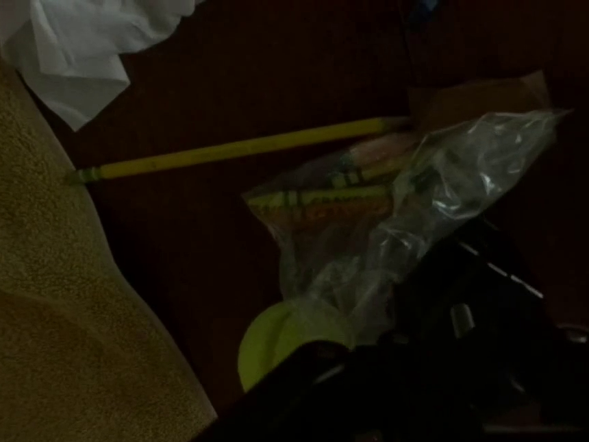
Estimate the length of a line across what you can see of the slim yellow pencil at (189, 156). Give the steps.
True span ~ 17.4 cm
Edge pixels: (69, 177), (408, 120)
Span in the image = sqrt((408 - 69)**2 + (177 - 120)**2) = 344 px
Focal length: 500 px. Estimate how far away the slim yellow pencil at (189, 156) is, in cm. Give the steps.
Depth = focal length * true span / span in the image = 500 * 17.4 / 344 = 25.3 cm
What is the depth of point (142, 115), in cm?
24.7
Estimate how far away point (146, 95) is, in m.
0.24
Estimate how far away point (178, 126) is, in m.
0.25
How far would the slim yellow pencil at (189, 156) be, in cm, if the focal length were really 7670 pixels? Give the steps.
Depth = focal length * true span / span in the image = 7670 * 17.4 / 344 = 388.0 cm
